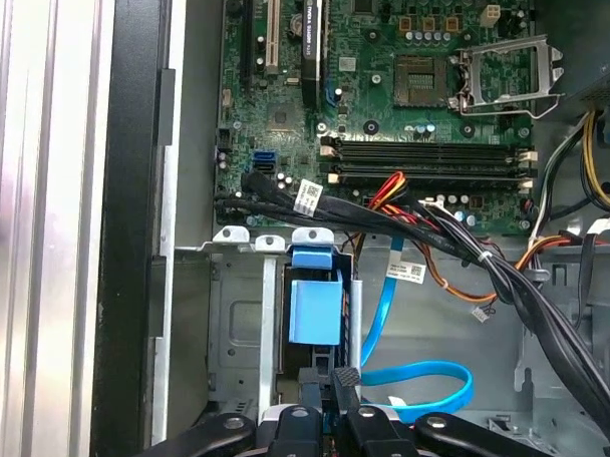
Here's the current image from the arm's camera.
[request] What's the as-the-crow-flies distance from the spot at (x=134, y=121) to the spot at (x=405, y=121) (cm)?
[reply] 22.0
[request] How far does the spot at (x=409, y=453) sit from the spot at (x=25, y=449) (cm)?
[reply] 36.5
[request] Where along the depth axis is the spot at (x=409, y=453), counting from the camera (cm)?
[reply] 8.8
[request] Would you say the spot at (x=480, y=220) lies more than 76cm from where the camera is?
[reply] no
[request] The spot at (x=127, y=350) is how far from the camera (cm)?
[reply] 14.8
